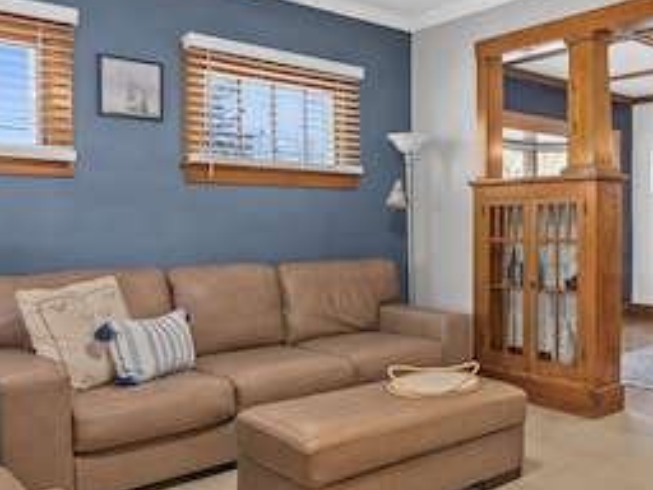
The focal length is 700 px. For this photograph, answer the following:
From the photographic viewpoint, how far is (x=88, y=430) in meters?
3.10

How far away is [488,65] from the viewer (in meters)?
4.74

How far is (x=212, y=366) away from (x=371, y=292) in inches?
53.5

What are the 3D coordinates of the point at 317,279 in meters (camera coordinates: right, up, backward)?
(-0.01, -0.22, -4.55)

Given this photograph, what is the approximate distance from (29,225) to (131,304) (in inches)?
25.4

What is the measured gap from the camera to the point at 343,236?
16.6 ft

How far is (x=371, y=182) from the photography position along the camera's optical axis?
204 inches

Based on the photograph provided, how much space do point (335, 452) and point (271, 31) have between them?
3104 mm

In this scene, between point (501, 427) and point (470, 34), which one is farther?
point (470, 34)

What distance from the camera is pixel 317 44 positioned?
194 inches

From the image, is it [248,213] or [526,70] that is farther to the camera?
[526,70]

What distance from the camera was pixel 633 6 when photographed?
3.71 m

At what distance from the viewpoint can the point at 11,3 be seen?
3872mm

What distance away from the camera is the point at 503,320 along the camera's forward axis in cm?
464

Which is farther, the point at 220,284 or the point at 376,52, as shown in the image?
the point at 376,52

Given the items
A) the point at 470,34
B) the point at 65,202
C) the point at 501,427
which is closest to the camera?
the point at 501,427

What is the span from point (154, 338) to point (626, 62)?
492 cm

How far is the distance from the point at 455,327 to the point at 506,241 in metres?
0.78

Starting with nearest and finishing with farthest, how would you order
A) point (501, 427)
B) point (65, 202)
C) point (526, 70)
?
point (501, 427) → point (65, 202) → point (526, 70)

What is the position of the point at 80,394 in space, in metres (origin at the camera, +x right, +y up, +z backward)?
(-0.99, -0.63, -3.31)

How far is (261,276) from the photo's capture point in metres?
4.38

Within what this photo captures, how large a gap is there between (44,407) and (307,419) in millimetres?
1040

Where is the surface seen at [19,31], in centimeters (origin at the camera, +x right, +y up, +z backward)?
(-148, 108, -394)
